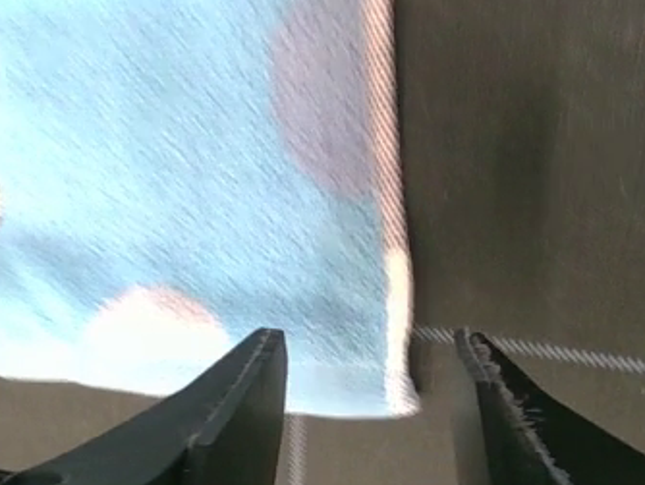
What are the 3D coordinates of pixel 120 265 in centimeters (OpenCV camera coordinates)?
(-5.2, 0.6, 20.1)

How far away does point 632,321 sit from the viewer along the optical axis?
16.2 centimetres

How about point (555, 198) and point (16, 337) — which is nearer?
point (555, 198)

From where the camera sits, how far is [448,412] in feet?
0.606

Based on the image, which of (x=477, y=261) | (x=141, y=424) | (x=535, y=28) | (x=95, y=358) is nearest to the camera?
(x=141, y=424)

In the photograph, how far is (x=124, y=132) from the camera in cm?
18.8

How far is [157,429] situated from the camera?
0.305 feet

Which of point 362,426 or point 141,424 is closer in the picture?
point 141,424

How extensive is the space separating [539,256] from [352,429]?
0.069 meters

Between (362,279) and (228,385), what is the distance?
2.90 inches

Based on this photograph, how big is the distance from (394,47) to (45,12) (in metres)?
0.085

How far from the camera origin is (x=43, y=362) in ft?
0.729

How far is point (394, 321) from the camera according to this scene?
0.180 meters

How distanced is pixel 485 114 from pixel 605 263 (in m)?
0.041

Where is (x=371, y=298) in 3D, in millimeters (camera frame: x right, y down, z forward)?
(12, 13, 180)

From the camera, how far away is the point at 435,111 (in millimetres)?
161

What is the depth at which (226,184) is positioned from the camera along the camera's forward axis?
0.601 feet

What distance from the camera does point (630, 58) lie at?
0.145 m

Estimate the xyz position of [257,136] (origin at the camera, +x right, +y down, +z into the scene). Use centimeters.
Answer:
(-1.5, -2.4, 17.6)

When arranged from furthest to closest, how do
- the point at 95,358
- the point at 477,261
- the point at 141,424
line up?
1. the point at 95,358
2. the point at 477,261
3. the point at 141,424

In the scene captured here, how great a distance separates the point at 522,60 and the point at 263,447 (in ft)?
0.299

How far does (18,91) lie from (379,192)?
0.310 ft

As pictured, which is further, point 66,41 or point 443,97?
point 66,41
